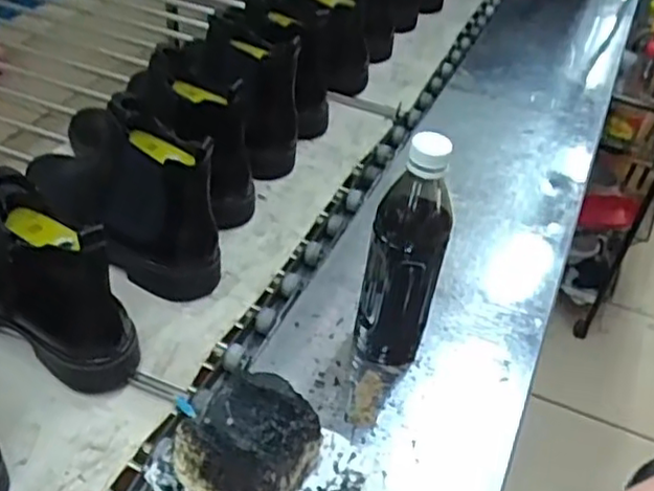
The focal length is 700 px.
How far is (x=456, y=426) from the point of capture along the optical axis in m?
0.576

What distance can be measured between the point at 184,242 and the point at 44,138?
34.7 cm

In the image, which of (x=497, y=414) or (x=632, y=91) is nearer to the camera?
(x=497, y=414)

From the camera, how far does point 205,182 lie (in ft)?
2.085

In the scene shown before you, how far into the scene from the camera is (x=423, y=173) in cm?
50.1

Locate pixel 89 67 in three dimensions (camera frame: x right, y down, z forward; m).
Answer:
(-0.358, -0.268, 1.052)

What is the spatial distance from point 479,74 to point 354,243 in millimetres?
512

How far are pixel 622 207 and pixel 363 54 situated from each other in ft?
2.624

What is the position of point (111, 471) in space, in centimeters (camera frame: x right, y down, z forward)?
(-17.0, 17.9, 54.2)

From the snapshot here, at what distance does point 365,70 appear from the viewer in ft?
3.481

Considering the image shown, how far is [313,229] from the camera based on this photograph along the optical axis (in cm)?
77.7

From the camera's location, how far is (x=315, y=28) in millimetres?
900

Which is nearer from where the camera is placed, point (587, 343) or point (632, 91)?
point (632, 91)

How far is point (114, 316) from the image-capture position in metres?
0.569

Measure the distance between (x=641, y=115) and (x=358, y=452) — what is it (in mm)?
1058

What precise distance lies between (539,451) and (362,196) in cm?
97.5

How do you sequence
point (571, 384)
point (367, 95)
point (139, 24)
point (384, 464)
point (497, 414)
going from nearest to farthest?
point (384, 464) → point (497, 414) → point (367, 95) → point (139, 24) → point (571, 384)

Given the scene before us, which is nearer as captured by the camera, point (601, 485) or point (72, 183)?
point (72, 183)

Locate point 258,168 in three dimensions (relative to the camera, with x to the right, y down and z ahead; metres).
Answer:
(-0.082, -0.094, 0.844)

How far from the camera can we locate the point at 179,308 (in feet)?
2.223

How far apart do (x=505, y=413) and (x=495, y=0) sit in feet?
3.448

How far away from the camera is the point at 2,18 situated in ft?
3.859

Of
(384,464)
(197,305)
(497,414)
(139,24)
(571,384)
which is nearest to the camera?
(384,464)
